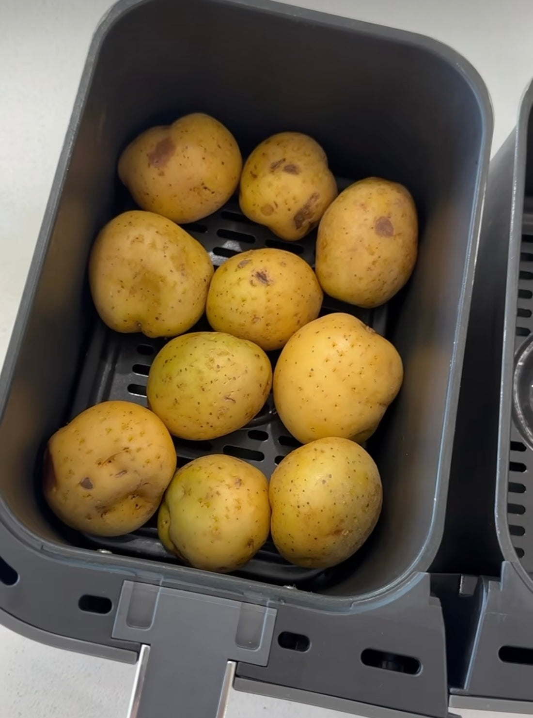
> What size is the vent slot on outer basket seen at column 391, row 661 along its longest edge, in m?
0.026
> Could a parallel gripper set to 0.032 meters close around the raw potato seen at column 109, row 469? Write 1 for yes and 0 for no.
0
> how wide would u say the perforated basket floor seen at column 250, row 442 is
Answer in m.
0.164
